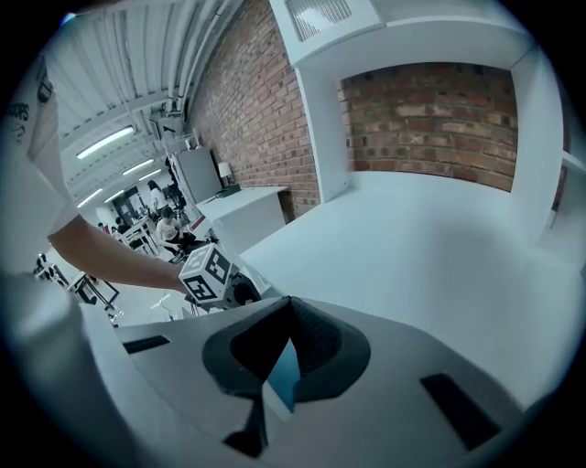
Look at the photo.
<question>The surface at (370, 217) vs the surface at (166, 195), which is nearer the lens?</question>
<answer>surface at (370, 217)</answer>
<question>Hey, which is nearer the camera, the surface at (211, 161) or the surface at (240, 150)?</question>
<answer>surface at (240, 150)</answer>
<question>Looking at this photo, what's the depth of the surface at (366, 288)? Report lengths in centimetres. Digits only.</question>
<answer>20</answer>
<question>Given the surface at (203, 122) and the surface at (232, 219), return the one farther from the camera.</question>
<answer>surface at (203, 122)</answer>
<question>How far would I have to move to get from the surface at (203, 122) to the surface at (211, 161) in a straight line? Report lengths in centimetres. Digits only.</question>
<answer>67</answer>
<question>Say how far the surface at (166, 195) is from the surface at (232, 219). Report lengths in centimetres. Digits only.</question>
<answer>413</answer>
